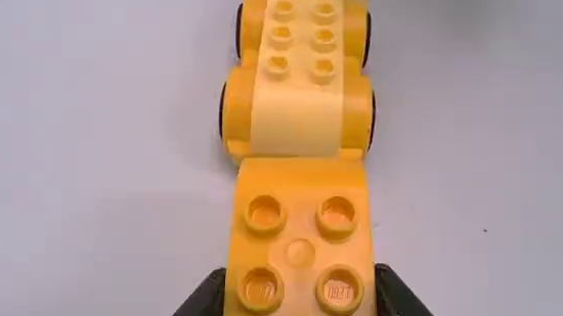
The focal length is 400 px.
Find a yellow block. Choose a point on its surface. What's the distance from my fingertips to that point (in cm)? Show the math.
Where the fingertips would meet: pixel (301, 287), depth ≈ 9.5 cm
Yellow block: pixel (301, 315), depth ≈ 8.0 cm
Ahead = object depth - fingertip depth = 8.0 - 9.5 = -1.5 cm
Right of the fingertips ≈ 0.0 cm
Down from the fingertips ≈ 0.0 cm
Distance = √(ahead² + right² + down²) = √((-1.5)² + 0.0² + 0.0²) = 1.5 cm
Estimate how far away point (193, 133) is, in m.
0.175
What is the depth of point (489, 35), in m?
0.218
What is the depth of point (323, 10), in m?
0.163
